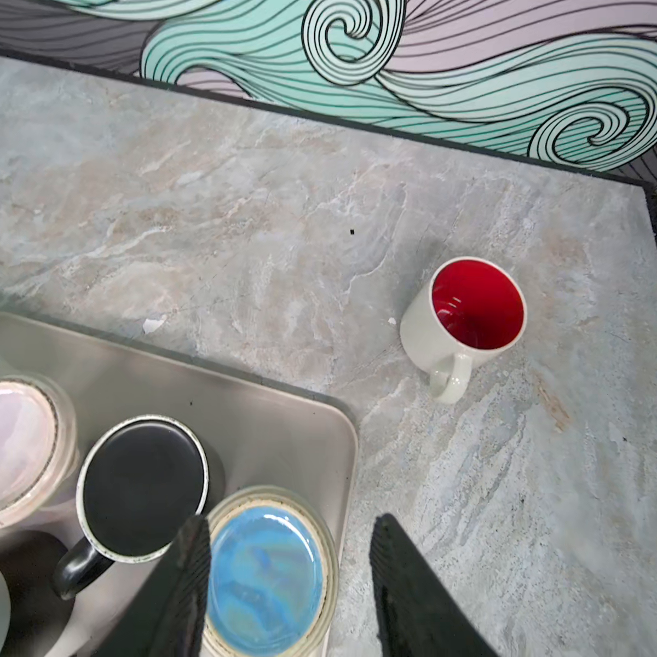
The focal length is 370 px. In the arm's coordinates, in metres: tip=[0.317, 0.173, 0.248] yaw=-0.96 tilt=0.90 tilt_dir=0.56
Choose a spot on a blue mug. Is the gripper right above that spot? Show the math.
Blue mug: at (266, 575)
Spot straight below the gripper: (270, 520)
Error right in the picture ≈ -0.002 m
Error up in the picture ≈ -0.025 m
Picture right, in the arm's axes = (cos(yaw), sin(yaw)) = (cos(-0.96), sin(-0.96)) = (0.574, -0.819)
Picture up, in the arm's axes = (-sin(yaw), cos(yaw)) = (0.819, 0.574)
Move = error right × picture right + error up × picture up = -0.002 × (0.574, -0.819) + (-0.025) × (0.819, 0.574) = (-0.022, -0.013) m
Target = tip + move = (0.317, 0.173) + (-0.022, -0.013) = (0.295, 0.160) m
Distance to move = √((-0.022)² + (-0.013)²) = 0.026 m
Lined up (within 0.02 m)? 0.026 ≥ 0.02, so no
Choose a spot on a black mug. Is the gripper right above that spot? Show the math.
Black mug: at (147, 483)
Spot straight below the gripper: (270, 520)
Error right in the picture ≈ -0.078 m
Error up in the picture ≈ 0.018 m
Picture right, in the arm's axes = (cos(yaw), sin(yaw)) = (cos(-0.96), sin(-0.96)) = (0.574, -0.819)
Picture up, in the arm's axes = (-sin(yaw), cos(yaw)) = (0.819, 0.574)
Move = error right × picture right + error up × picture up = -0.078 × (0.574, -0.819) + 0.018 × (0.819, 0.574) = (-0.030, 0.074) m
Target = tip + move = (0.317, 0.173) + (-0.030, 0.074) = (0.287, 0.247) m
Distance to move = √((-0.030)² + 0.074²) = 0.080 m
Lined up (within 0.02 m)? 0.080 ≥ 0.02, so no
